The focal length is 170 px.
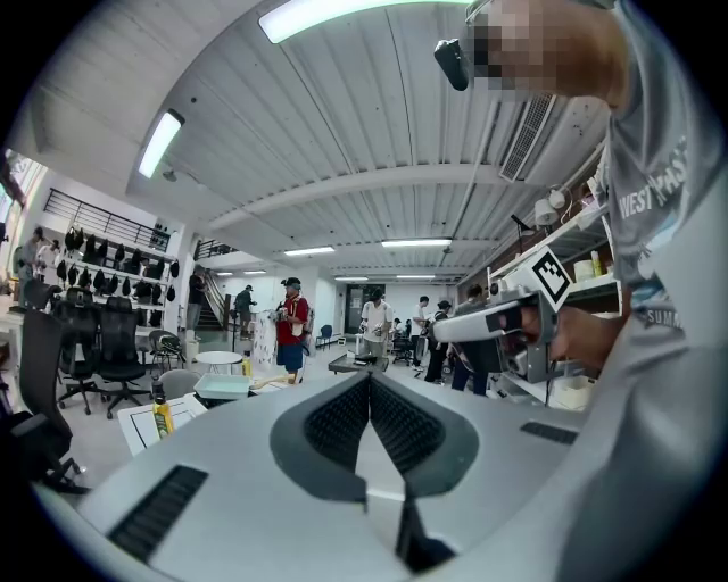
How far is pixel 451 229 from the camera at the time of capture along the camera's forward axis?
3059 mm

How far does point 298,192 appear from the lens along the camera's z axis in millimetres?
2107

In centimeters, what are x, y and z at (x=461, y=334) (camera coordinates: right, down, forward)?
(10.6, 4.9, 17.6)

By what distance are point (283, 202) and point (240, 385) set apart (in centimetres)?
245.6

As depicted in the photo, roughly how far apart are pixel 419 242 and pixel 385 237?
1001 millimetres

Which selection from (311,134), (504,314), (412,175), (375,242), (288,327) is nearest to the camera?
(504,314)

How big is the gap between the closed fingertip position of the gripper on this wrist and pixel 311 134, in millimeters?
2107

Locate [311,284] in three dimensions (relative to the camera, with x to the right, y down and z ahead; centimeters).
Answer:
(-166.7, -18.8, 504.7)

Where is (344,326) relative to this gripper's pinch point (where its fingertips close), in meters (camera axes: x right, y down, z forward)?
(-0.761, 1.156, 5.582)

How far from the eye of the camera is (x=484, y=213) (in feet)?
7.831

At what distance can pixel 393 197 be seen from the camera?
2336mm

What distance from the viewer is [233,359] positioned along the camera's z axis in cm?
147.3

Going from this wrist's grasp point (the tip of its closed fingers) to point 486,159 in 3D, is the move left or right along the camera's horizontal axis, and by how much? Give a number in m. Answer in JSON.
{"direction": "right", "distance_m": 1.322}

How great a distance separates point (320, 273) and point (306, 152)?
3854 millimetres

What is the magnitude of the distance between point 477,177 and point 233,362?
3220 mm

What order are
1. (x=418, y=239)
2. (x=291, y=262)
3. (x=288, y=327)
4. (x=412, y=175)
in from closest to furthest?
(x=412, y=175) → (x=288, y=327) → (x=418, y=239) → (x=291, y=262)

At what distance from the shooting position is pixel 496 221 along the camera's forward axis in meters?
2.535

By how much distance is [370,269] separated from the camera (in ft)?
17.255

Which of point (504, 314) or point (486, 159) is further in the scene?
point (486, 159)

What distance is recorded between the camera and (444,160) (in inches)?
61.63

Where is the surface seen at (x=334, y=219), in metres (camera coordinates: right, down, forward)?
(-0.584, -1.321, 3.036)

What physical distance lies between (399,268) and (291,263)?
3.264 metres

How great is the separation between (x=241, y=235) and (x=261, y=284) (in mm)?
1974

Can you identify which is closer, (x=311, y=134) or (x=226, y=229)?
(x=311, y=134)

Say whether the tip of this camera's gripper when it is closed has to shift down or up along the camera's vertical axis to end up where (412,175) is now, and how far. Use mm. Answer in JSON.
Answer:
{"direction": "up", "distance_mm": 1335}

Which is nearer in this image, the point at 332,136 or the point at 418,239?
the point at 332,136

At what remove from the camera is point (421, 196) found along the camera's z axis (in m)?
2.243
